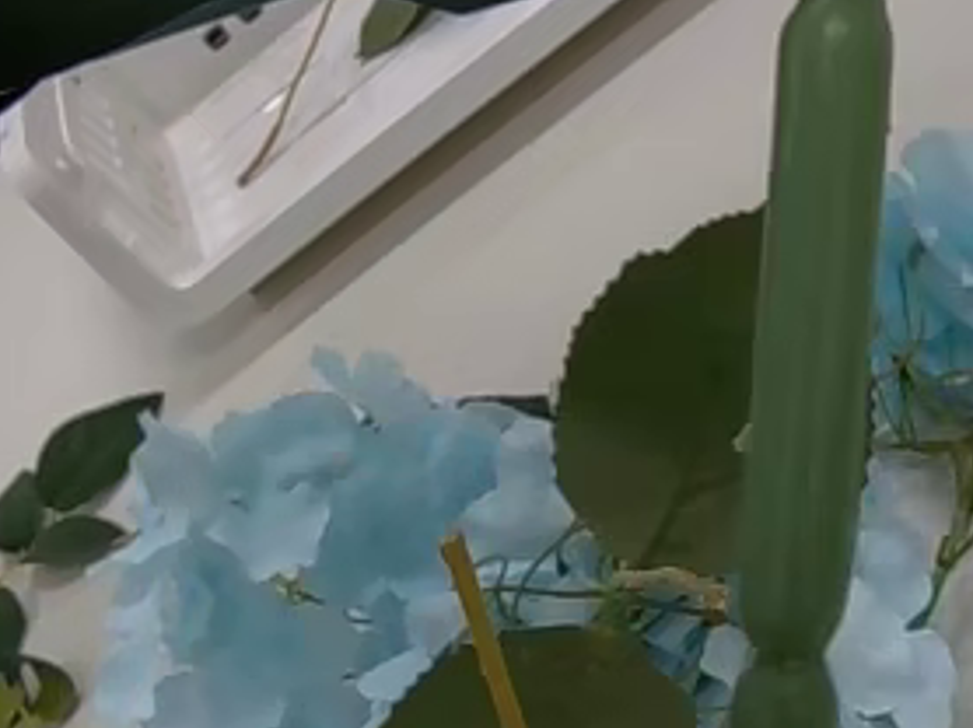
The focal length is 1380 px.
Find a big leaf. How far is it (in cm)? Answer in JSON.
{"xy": [652, 404], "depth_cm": 37.3}
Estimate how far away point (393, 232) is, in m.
0.66
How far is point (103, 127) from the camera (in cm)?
72.8
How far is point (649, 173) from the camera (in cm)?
58.2
